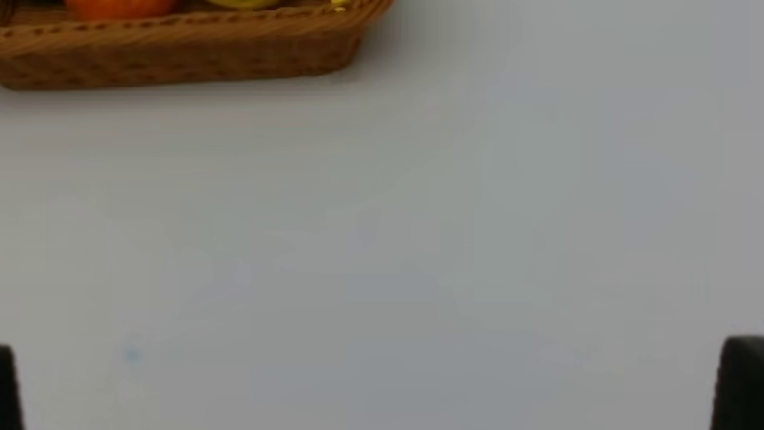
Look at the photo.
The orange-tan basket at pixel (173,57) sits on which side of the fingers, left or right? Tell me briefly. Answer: My answer: left.
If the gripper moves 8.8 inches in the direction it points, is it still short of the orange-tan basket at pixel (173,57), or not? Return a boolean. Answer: True
